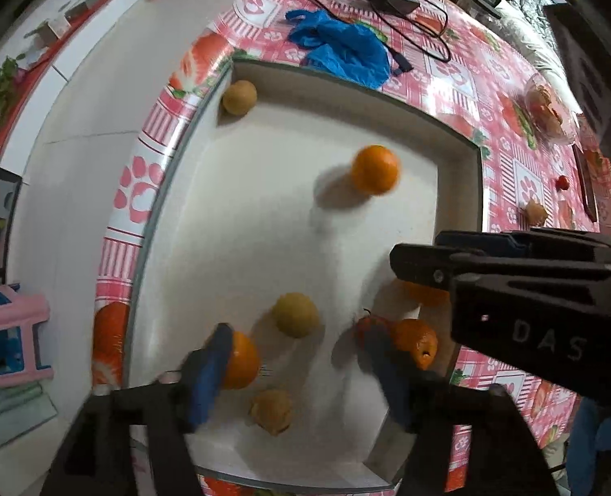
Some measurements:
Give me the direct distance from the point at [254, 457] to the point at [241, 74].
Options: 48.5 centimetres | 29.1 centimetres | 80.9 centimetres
29.1 centimetres
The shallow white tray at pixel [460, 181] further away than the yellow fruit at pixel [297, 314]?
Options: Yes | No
Yes
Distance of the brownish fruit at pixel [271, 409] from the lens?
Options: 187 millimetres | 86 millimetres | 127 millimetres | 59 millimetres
127 millimetres
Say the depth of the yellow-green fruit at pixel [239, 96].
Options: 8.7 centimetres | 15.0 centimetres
15.0 centimetres
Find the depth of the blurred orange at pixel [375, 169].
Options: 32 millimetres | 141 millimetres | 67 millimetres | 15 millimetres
141 millimetres
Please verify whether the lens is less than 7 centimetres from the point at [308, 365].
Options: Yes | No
No
